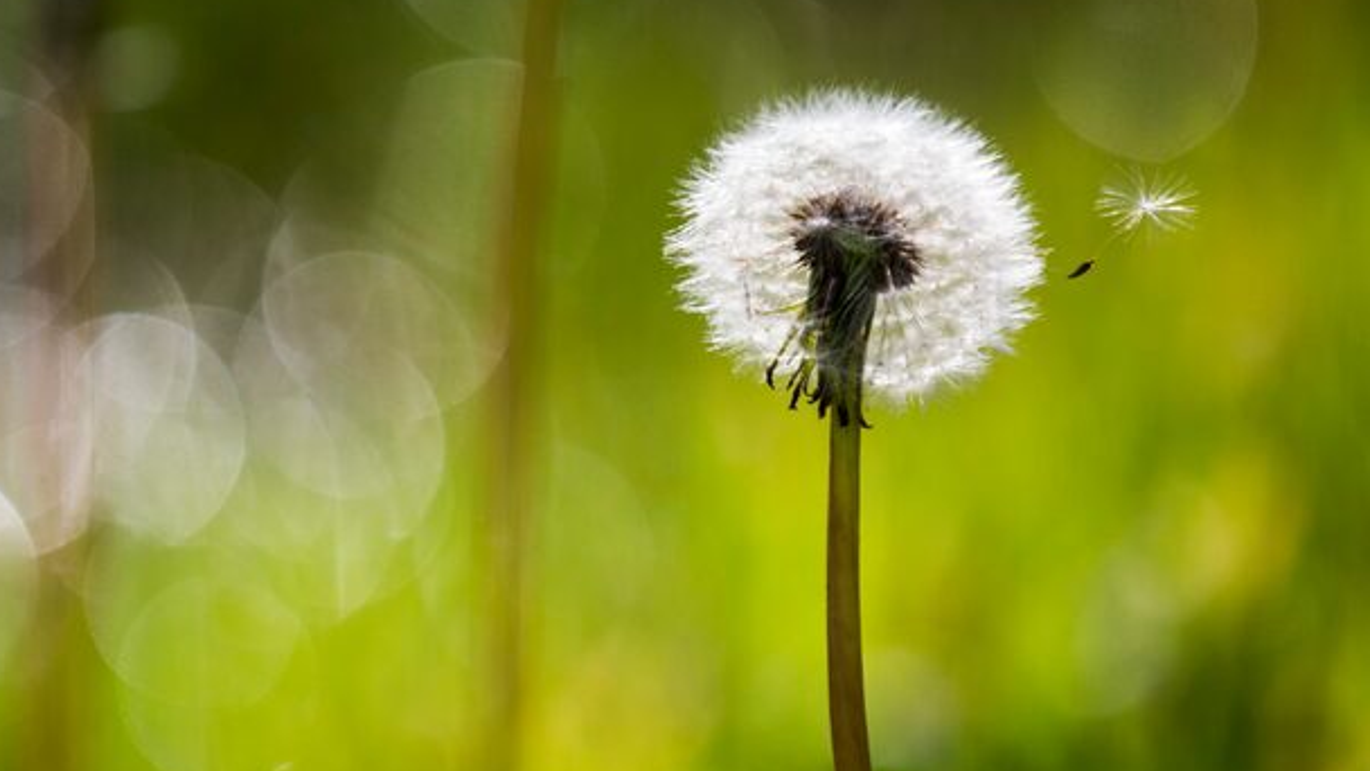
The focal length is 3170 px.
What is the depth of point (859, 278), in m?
0.352
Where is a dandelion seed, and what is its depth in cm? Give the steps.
Position in the image: (855, 249)
Opposite edges: (683, 226), (1039, 271)
Span in pixels = √((1039 − 683)² + (271 − 226)²) = 359 px
True span ≈ 4.1 cm
Distance = focal length × true span / span in pixels = 3170 × 4.1 / 359 = 36.2 cm
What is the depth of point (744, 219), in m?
0.366
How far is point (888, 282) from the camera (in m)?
0.353
